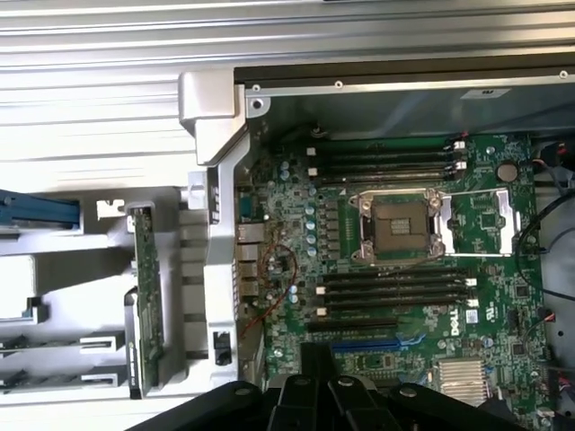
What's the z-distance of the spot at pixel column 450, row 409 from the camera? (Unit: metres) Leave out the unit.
0.092
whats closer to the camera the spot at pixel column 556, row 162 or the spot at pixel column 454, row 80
spot at pixel column 454, row 80
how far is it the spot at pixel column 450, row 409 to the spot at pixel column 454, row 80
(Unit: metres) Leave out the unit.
0.191
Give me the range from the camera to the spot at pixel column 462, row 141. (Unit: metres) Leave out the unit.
0.349
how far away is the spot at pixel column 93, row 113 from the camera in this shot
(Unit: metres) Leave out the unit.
0.390
